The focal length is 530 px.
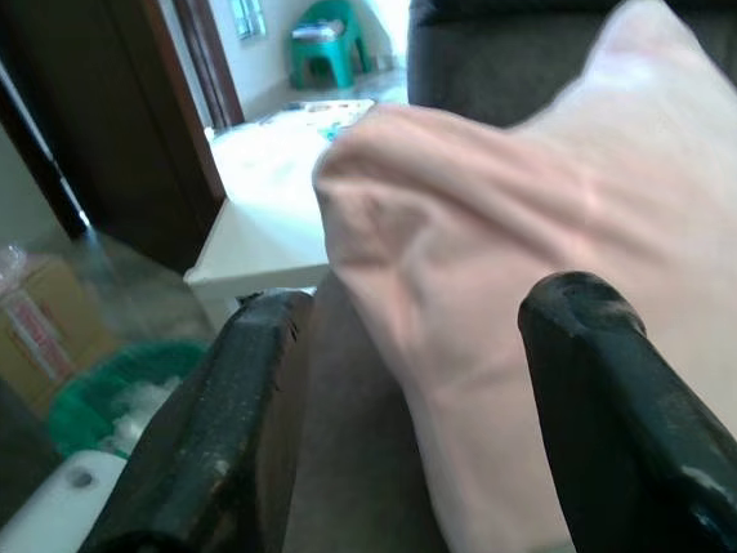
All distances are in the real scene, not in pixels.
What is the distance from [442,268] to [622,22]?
310mm

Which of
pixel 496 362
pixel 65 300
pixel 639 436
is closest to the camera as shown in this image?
pixel 639 436

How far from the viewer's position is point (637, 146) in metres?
0.252

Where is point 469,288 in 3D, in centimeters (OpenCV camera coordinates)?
(4.2, 0.5, 21.5)

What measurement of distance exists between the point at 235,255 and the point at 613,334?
946 millimetres

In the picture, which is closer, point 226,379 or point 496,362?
point 226,379

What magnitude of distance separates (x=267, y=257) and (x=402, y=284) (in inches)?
29.69

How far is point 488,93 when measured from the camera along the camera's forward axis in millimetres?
552

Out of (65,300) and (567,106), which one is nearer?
(567,106)

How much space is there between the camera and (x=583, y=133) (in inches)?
9.99

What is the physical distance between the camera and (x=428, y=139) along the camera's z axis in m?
0.216

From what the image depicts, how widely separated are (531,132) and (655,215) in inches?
2.65

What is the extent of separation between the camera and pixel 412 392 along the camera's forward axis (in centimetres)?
23.7

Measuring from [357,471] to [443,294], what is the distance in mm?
154

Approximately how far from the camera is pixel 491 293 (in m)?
0.213

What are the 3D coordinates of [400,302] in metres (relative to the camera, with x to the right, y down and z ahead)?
(0.014, 0.011, 0.229)

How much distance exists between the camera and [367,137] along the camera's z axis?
0.221m

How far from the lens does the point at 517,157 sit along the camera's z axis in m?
0.220

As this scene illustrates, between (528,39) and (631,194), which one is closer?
(631,194)

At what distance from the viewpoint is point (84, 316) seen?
3.242 ft

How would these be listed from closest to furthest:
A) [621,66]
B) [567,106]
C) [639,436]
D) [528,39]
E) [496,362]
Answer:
1. [639,436]
2. [496,362]
3. [567,106]
4. [621,66]
5. [528,39]

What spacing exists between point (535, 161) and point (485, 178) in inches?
1.04

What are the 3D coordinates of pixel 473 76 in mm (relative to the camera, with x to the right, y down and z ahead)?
(113, -215, 560)
